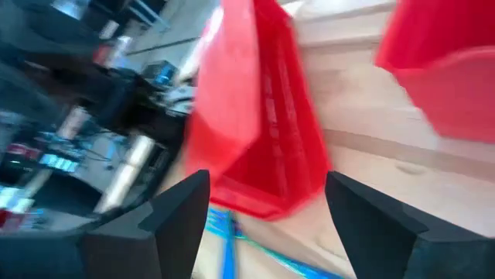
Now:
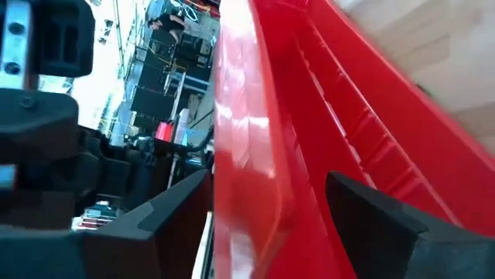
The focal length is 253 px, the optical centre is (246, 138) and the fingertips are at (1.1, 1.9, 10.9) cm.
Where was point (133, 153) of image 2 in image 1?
[115, 75]
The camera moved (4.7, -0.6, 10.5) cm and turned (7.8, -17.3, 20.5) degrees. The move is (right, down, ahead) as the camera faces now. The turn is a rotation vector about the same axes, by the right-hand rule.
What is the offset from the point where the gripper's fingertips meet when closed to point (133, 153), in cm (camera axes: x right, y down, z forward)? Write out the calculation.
In image 1: (115, 75)
Lens distortion: small
With the camera's turn undone = (115, 75) rotated by (-7.8, 17.3, -20.5) degrees = (195, 146)
Shift in x = 195 - 133 = 62 px
Pixels from centre = 195 - 246 = -51 px
Depth = (focal length × move right - pixels from centre × move ahead) / shift = (253 × 4.7 - (-51) × 10.5) / 62 = (1189.1 - (-535.5)) / 62 = 1724.6 / 62 = 27.8 cm
Right of the camera ≈ -12.5 cm
Down from the camera ≈ 1.8 cm
Offset = (right, down, depth) - fingertips = (-12.5, 1.8, 27.8) - (1.1, 1.9, 10.9) = (-13.6, -0.1, 16.9) cm
Between the fingers? no
